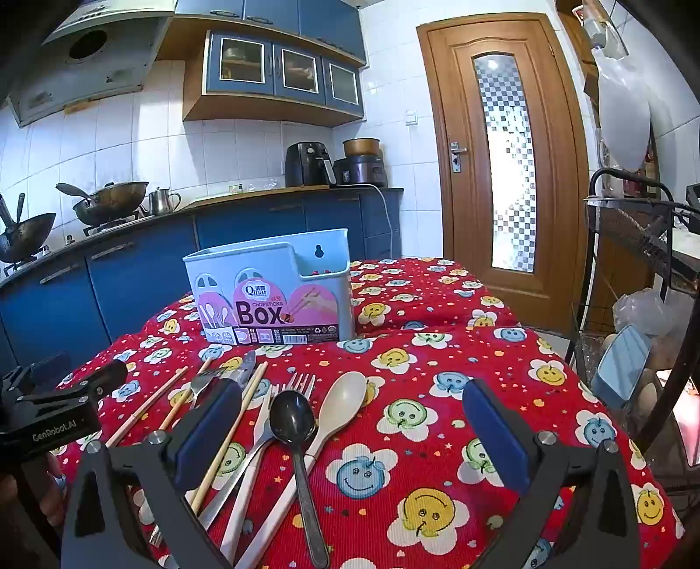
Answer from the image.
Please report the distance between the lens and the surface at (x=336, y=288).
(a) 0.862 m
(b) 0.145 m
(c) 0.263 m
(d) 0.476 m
c
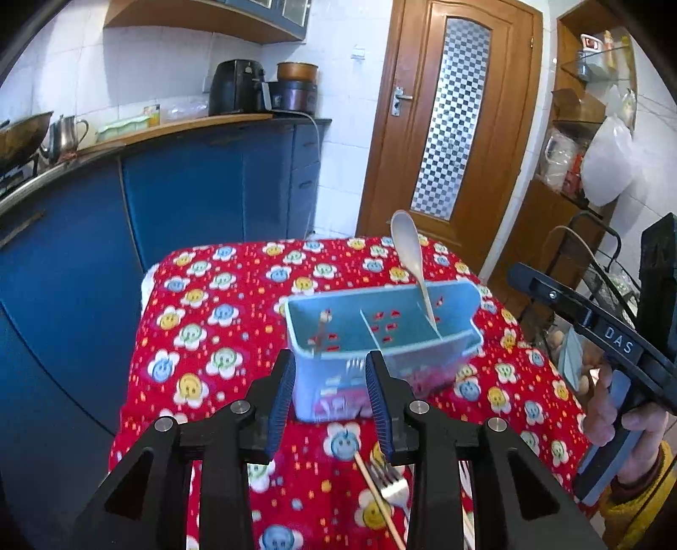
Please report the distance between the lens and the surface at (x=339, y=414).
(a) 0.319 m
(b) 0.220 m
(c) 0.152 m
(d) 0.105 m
b
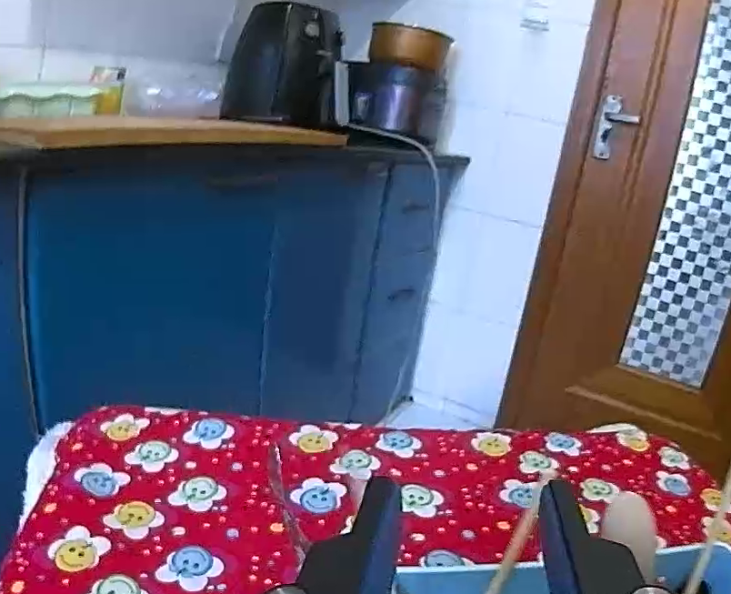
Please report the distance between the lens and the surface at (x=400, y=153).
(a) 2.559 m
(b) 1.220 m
b
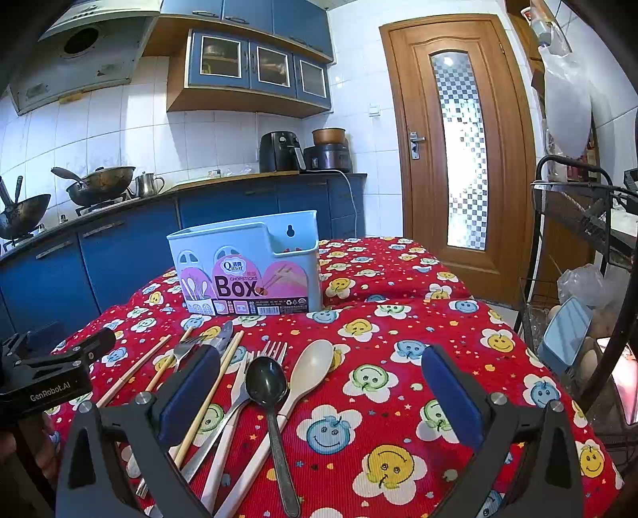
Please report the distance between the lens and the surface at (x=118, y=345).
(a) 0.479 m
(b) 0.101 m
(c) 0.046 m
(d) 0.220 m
d
